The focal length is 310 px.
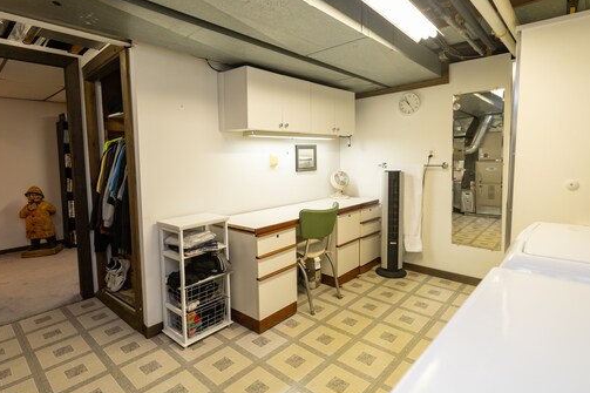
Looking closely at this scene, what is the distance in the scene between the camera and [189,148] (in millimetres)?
2646

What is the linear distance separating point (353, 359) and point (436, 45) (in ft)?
9.69

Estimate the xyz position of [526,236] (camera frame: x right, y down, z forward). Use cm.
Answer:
(109, 18, 150)

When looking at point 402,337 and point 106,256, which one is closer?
point 402,337

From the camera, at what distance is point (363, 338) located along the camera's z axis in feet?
8.16

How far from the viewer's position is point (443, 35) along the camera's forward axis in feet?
9.13

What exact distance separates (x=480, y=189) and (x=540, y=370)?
3068mm

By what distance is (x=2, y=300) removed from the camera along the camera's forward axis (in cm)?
312

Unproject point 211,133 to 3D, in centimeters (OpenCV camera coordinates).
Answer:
(-77, -58, 280)

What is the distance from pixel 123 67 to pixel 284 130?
147 centimetres

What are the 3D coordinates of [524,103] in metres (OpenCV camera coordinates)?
(1.31, -0.53, 1.79)

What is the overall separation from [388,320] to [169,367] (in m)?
1.77

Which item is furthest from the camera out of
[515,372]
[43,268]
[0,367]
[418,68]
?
[43,268]

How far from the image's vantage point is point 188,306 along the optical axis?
7.81 ft

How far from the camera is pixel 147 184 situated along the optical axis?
7.86 feet

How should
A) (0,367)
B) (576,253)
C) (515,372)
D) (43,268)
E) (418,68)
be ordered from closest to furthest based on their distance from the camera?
(515,372) → (576,253) → (0,367) → (418,68) → (43,268)

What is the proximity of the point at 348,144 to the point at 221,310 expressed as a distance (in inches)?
108

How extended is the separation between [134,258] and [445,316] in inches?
106

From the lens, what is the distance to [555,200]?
1763 mm

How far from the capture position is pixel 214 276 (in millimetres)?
2465

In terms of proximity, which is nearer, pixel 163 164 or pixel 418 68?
pixel 163 164

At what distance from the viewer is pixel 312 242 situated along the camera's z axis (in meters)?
3.15

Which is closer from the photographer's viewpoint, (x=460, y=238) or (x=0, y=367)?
(x=0, y=367)
